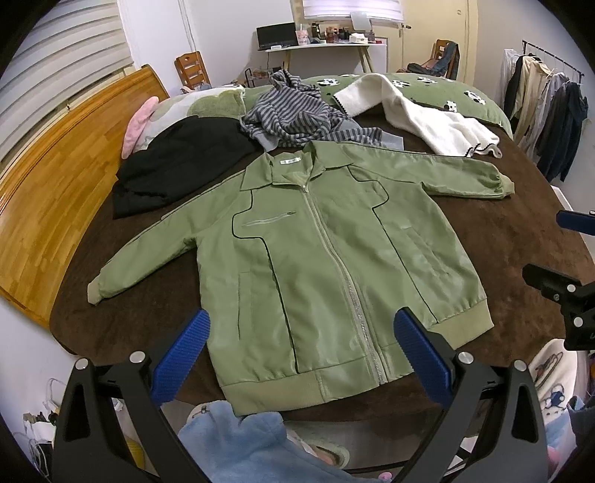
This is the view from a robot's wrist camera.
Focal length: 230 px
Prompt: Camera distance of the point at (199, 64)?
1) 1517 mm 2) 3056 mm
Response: 1)

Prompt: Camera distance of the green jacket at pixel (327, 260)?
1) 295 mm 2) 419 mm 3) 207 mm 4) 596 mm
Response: 2)

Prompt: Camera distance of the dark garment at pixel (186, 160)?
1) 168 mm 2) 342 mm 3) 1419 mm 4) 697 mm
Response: 4)

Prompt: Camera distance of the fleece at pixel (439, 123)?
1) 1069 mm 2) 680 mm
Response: 2)

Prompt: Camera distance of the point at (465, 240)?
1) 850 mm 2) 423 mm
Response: 2)

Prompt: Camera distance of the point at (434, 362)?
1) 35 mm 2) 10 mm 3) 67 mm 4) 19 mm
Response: 3)

